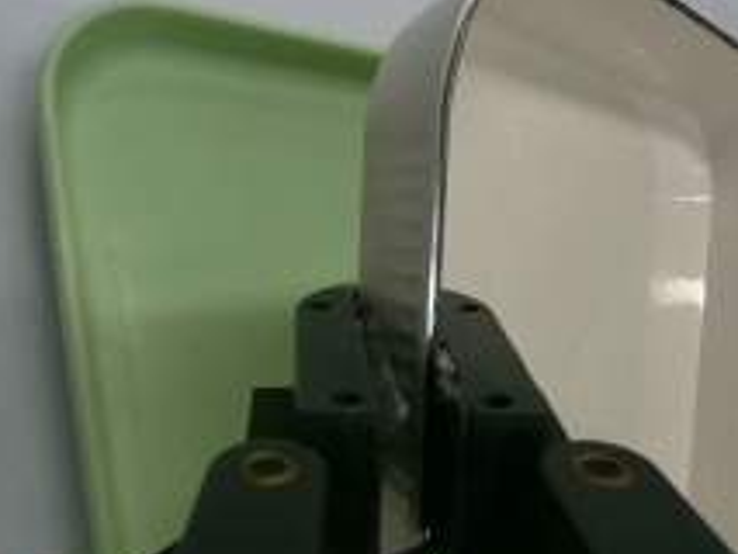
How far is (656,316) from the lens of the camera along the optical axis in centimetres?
19.8

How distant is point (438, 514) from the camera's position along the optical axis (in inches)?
3.39

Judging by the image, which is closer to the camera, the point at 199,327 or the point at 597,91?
the point at 199,327

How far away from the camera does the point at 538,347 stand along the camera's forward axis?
0.567ft

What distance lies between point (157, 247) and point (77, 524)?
0.196 ft

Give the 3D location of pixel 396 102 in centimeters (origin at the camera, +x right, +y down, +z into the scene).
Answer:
(0.3, -2.3, 10.0)

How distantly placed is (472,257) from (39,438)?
0.09 m

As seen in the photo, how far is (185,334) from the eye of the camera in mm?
156

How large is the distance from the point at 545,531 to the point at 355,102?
0.17 meters

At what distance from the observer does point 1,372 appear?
0.432 feet

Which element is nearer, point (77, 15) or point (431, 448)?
point (431, 448)

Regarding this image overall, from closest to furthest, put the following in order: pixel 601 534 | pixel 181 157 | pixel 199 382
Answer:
1. pixel 601 534
2. pixel 199 382
3. pixel 181 157

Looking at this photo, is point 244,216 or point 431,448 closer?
point 431,448

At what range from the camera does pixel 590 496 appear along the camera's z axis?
6.6 cm

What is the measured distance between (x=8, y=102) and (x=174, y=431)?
77mm

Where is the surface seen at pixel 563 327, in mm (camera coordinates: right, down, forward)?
(45, 12, 177)

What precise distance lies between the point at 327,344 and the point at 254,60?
127 mm

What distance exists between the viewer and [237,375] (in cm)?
15.9

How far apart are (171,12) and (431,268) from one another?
0.12m

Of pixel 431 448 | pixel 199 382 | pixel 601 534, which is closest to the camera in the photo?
pixel 601 534

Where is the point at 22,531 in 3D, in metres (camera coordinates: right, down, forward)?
(-0.059, 0.043, 0.123)

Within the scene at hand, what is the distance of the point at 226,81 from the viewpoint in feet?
0.63

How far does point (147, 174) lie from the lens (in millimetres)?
167
